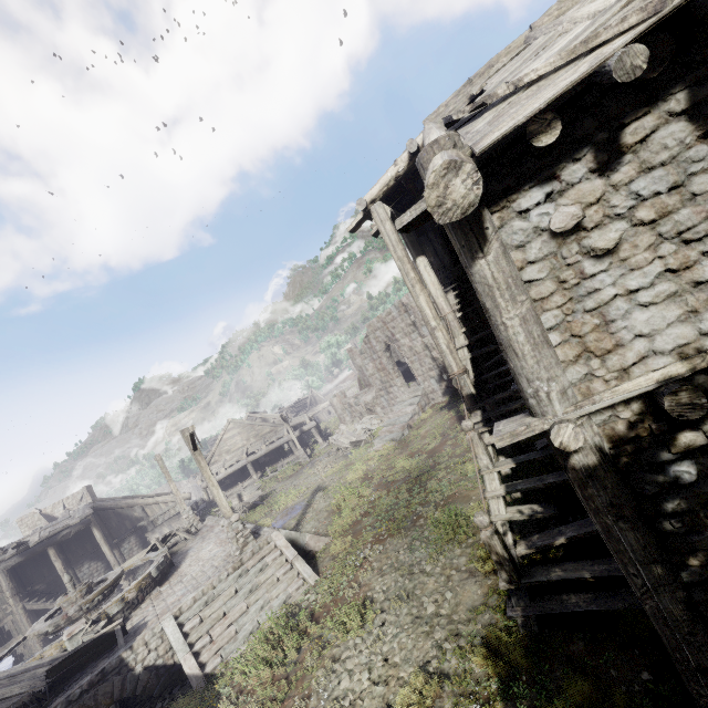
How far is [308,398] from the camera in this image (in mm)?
64125

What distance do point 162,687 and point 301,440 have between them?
90.6 ft

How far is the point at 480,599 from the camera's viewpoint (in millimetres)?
7227

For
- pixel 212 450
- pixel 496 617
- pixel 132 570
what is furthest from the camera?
pixel 212 450

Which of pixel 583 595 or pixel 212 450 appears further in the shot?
pixel 212 450

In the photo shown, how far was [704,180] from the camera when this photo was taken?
3.26 m

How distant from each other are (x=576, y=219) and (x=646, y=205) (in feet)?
2.02

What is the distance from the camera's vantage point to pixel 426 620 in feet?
24.4

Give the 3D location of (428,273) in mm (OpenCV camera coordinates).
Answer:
(2432, -2613, 11531)

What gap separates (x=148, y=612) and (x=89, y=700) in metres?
2.72

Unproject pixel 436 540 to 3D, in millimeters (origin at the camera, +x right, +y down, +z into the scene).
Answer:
(2314, 5233, 9938)

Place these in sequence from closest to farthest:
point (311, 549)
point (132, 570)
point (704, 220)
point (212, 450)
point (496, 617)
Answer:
point (704, 220) < point (496, 617) < point (311, 549) < point (132, 570) < point (212, 450)

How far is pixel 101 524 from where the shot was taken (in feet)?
82.0

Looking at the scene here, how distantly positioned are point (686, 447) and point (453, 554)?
22.8 feet

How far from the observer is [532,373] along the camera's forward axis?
3.94m

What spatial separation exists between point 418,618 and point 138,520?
2637cm

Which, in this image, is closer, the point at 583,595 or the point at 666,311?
the point at 666,311

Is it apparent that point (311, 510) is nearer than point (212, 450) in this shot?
Yes

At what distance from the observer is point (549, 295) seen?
390 centimetres

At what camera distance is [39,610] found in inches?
874

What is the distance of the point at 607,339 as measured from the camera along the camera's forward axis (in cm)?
371

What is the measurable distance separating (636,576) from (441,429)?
16680mm

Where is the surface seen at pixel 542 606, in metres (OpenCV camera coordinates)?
(3.23, 4.33, 6.06)
